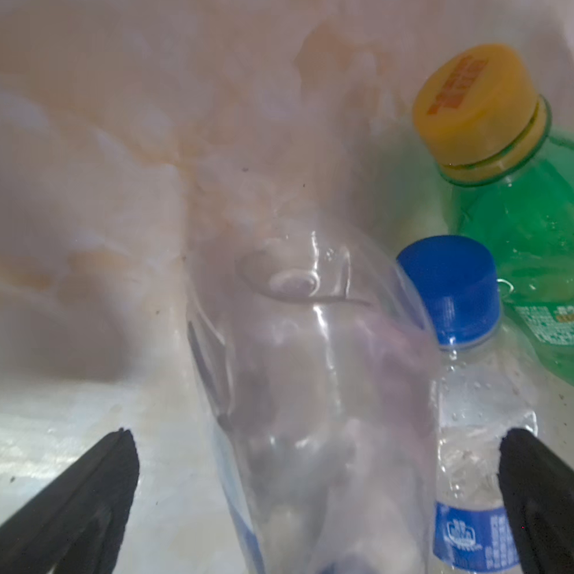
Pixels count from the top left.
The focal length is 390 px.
Tracing a straight line with your finger from the blue cap located at column 448, row 266 toward the bottle located at column 548, row 194, do you move right or left? Answer: Right.
If this image were split down the middle into two tiles, which tile would hold the bottle located at column 548, row 194, right or left? Answer: Right.
Seen through the front of a slide of this image, which side holds the blue cap located at column 448, row 266, left or right? Answer: Right.
